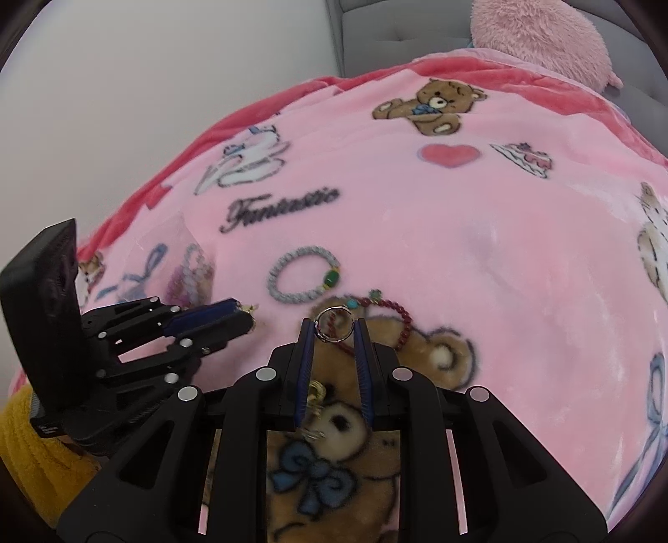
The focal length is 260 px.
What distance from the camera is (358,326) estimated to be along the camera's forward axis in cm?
11.6

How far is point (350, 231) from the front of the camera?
24.9cm

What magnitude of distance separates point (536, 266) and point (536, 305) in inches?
1.48

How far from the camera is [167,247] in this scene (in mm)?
333

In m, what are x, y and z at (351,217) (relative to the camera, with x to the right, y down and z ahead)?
(0.020, -0.047, 0.260)

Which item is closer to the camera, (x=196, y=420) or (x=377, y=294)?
(x=196, y=420)

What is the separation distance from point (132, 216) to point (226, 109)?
48.6 cm

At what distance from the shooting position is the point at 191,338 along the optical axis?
0.13 meters

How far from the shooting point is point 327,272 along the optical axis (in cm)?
22.6

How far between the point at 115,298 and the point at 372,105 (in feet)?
1.92

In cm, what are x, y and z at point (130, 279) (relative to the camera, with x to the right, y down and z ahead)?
(-31.4, 2.4, 31.2)

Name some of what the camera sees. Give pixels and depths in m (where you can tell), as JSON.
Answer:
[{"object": "pink fleece blanket", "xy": [480, 259], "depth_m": 0.187}, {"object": "silver ring", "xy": [334, 324]}]

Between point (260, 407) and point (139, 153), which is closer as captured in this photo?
point (260, 407)

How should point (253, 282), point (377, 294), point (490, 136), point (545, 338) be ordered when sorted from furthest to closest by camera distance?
point (490, 136), point (253, 282), point (377, 294), point (545, 338)

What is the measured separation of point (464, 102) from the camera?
358 mm

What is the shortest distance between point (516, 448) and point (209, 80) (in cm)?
97.3

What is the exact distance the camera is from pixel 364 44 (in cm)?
71.9

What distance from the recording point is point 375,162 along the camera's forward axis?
311mm
